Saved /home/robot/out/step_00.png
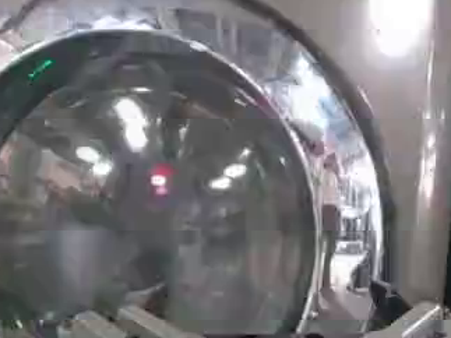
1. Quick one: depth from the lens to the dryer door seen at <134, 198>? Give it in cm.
53.8
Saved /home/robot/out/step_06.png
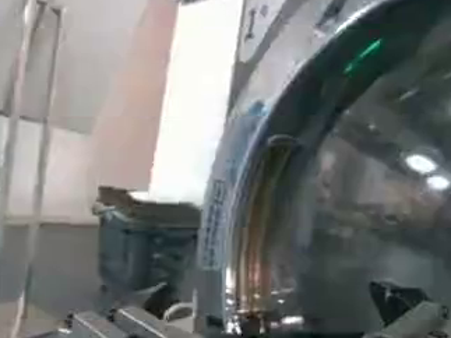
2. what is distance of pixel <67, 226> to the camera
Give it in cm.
343.1
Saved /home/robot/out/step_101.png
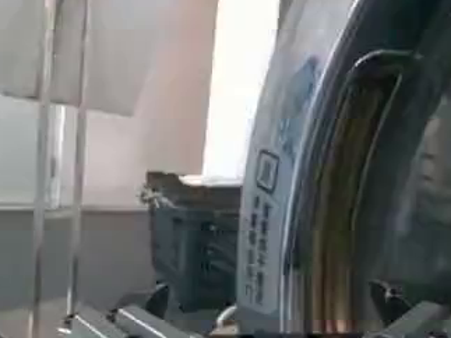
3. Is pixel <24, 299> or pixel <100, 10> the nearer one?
pixel <100, 10>
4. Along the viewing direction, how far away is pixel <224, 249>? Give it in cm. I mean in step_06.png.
47.5
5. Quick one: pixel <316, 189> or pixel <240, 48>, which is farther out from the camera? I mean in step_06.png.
pixel <240, 48>
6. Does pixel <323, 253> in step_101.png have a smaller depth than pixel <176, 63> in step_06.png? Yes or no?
yes
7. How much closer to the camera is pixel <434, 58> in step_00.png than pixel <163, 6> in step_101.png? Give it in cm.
106.9
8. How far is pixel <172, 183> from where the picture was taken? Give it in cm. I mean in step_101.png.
172.7
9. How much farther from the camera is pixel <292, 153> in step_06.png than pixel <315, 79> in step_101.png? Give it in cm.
21.2
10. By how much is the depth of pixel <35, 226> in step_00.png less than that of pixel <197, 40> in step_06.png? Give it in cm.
158.6
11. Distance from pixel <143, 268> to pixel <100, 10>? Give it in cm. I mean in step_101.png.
115.8
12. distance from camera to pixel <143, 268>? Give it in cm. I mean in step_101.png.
210.9
